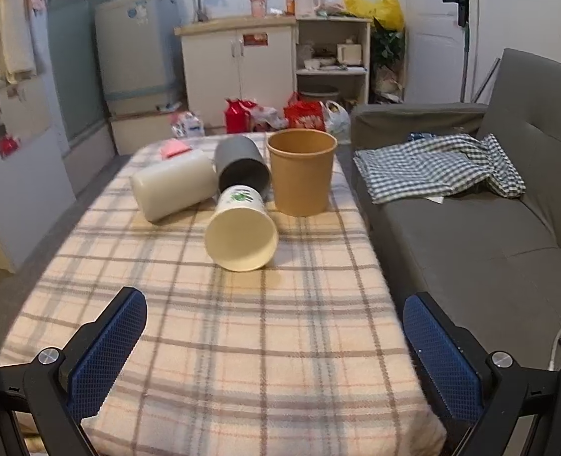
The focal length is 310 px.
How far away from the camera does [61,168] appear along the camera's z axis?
1312mm

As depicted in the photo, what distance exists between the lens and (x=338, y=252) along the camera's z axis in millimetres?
335

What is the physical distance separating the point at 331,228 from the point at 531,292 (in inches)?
19.72

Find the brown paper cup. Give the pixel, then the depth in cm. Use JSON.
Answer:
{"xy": [302, 171], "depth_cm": 35.0}

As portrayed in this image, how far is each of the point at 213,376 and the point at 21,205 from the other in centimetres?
137.7

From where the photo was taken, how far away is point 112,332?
3.25 inches

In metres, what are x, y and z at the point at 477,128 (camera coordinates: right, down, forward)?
(0.771, -0.369, 0.978)

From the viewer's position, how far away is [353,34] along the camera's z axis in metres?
1.79

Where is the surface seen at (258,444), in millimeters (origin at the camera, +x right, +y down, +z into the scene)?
(-14, 149, 174)

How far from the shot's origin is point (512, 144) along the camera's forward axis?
777 millimetres

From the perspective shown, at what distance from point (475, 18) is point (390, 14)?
786 millimetres

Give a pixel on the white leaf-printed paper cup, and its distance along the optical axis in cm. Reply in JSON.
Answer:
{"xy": [242, 234], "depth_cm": 30.1}

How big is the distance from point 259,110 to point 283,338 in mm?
1625

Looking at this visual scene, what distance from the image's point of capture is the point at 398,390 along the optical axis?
7.92 inches

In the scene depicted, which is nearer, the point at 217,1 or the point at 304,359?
the point at 304,359

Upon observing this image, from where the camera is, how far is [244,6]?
1793 mm

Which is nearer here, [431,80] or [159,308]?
[159,308]

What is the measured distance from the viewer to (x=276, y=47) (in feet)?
5.43

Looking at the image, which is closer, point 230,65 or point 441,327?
point 441,327
